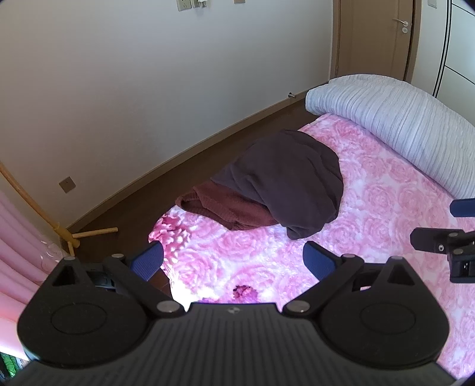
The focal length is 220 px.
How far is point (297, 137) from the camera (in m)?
0.703
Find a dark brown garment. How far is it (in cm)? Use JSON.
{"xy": [211, 200], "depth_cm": 57.3}
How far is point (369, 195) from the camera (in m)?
0.613
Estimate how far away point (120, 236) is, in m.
1.303
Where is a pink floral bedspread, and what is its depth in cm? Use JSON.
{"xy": [211, 263], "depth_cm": 49.6}
